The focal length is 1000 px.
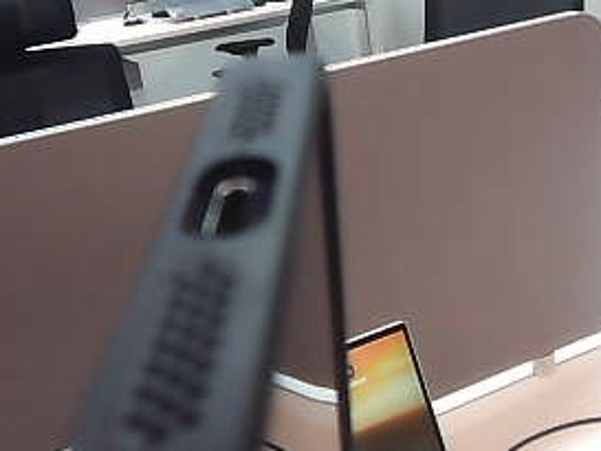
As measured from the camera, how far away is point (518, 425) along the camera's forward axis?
0.906m

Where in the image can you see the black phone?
(203, 357)

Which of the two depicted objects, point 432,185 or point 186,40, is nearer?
point 432,185

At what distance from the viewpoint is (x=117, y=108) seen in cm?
202.0

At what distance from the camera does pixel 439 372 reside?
92.0 cm

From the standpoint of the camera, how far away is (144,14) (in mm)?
4104

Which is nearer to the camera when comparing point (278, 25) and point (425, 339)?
point (425, 339)

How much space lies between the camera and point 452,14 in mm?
2748

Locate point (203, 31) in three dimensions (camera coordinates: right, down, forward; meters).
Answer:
(-0.377, -0.752, 3.871)

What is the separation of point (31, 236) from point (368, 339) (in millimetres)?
251

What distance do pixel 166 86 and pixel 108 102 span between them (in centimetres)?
260.1

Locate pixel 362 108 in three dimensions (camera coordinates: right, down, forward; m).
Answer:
(0.051, -0.096, 0.820)

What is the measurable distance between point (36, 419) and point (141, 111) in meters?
0.239

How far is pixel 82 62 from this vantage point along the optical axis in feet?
6.575

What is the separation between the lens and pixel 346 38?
15.420 ft

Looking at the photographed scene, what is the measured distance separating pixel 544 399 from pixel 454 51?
13.40 inches

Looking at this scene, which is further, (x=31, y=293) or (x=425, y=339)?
(x=425, y=339)

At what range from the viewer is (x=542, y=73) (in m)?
0.888
